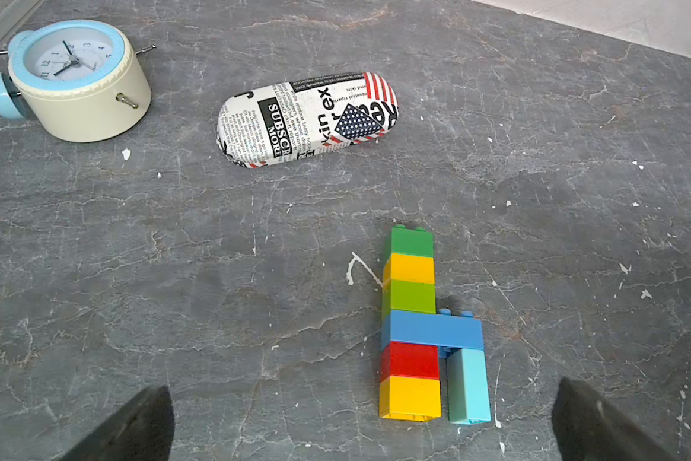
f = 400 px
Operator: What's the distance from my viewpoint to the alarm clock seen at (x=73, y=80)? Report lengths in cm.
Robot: 28.6 centimetres
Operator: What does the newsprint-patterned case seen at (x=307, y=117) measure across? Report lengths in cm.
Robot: 6.0 centimetres
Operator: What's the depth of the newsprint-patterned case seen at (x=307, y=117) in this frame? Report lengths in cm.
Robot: 33.0 centimetres
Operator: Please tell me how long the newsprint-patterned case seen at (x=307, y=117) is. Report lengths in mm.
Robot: 160 millimetres
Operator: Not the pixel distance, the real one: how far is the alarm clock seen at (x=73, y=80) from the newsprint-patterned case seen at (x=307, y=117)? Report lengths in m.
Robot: 0.169 metres
